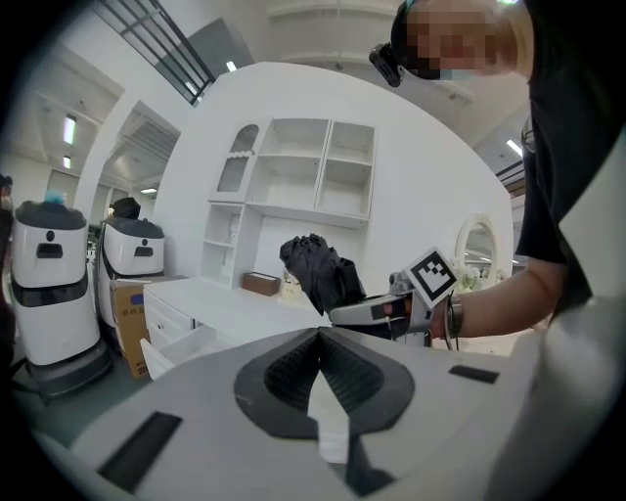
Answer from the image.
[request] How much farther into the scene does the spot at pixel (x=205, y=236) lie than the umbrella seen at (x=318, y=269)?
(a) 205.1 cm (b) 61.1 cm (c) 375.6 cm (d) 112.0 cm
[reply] (b)
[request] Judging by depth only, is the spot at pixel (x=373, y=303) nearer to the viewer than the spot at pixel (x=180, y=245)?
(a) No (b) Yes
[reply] (b)
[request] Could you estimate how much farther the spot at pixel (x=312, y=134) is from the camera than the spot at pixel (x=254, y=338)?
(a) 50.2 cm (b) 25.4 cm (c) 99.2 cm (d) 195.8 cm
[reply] (a)
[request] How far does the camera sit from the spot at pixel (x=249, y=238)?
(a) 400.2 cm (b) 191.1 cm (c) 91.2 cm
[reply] (c)
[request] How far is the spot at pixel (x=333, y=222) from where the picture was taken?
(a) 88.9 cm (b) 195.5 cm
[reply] (a)
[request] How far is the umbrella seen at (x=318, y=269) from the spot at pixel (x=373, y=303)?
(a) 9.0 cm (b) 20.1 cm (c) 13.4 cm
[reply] (a)
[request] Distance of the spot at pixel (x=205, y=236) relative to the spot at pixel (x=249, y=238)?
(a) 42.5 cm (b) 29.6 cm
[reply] (b)
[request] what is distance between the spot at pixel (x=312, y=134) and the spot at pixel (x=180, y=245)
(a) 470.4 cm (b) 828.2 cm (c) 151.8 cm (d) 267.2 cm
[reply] (c)
